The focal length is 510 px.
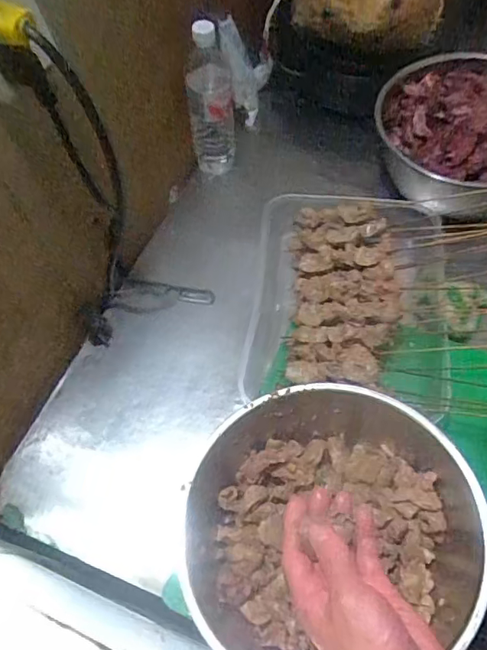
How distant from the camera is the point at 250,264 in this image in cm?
82.5

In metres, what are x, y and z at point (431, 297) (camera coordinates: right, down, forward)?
(0.256, -0.037, 0.695)

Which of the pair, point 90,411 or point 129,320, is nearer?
point 90,411

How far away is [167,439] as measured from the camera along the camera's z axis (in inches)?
27.16

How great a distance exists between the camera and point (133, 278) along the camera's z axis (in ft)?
2.730

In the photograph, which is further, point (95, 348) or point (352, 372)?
point (95, 348)

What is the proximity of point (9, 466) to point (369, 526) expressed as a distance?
0.511m

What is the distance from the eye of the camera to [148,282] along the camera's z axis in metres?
0.824

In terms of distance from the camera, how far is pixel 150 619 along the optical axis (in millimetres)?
519

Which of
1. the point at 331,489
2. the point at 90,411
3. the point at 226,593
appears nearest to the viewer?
the point at 226,593

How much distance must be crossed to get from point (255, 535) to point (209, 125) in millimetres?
642

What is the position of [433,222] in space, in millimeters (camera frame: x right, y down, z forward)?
(272, -144, 739)

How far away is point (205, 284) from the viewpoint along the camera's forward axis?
0.810m

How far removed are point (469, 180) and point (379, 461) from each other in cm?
43.6

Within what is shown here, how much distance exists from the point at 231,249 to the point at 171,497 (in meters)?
0.408

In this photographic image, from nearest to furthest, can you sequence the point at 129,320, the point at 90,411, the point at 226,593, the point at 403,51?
the point at 226,593
the point at 90,411
the point at 129,320
the point at 403,51

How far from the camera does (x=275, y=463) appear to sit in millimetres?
584

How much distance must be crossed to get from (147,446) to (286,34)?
2.451ft

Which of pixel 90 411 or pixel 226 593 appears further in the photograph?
pixel 90 411

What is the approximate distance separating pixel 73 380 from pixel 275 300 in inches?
12.59

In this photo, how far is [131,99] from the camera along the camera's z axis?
0.799m

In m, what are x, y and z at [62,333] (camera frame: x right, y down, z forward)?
(-0.263, 0.013, 0.756)

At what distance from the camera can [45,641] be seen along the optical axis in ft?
1.600
